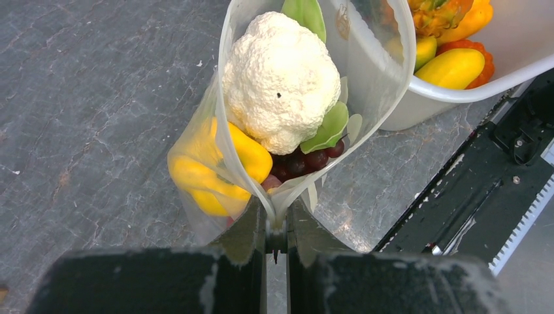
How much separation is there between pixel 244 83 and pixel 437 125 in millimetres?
326

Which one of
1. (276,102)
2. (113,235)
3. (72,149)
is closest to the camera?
(276,102)

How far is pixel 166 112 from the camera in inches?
15.09

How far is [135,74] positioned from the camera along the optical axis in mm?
396

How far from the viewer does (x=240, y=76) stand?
21.7 centimetres

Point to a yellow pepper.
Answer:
(216, 174)

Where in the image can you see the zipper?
(222, 111)

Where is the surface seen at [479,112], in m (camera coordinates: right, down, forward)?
(0.304, -0.070, 0.429)

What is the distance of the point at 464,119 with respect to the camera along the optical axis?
42.2 cm

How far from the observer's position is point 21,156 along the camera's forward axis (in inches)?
13.79

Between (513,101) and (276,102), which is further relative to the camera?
(513,101)

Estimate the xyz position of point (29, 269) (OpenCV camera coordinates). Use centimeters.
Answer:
(-28.5, 12.6, 31.6)

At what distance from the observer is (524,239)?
37.5 cm

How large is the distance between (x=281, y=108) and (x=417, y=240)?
270 mm

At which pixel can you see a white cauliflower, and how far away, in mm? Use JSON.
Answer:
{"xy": [281, 82], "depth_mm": 209}

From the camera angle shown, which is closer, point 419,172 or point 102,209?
point 102,209

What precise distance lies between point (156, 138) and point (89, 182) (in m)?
0.096

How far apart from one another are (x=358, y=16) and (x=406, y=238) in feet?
0.909

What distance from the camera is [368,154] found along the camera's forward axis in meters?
0.392

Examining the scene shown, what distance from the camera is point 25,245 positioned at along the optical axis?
0.322 meters
